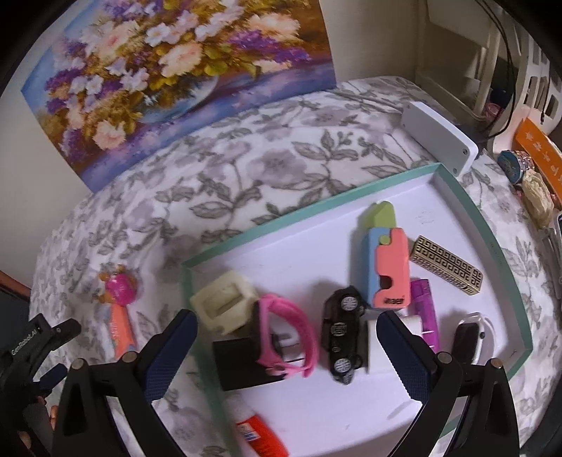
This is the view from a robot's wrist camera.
From this vantage point, how far off is the surface at 123,288? Roughly is fine. -> About 8 inches.
From this vantage point, how far off is the surface at 142,298? Roughly is fine. -> About 9 inches.
From this vantage point, how far off is the surface at 365,354? Roughly is fine. -> About 5 inches.
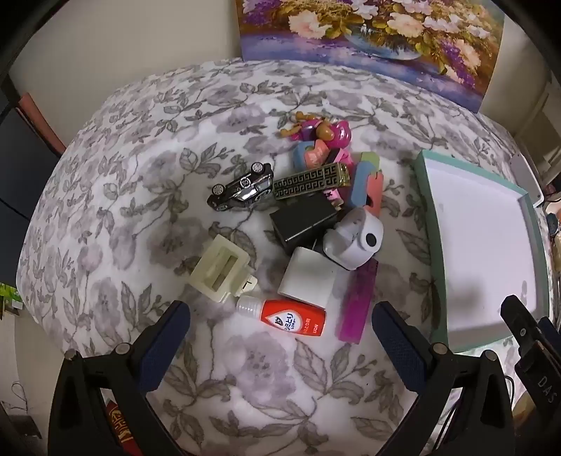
From this vantage point, how far off is the surface at 360,330? Roughly is fine. -> About 6 inches.
From this vantage point, how far off is the surface at 369,368? Roughly is fine. -> About 6 inches.
From this vantage point, how far off is the surface at 304,103? Roughly is fine. -> About 11 inches.
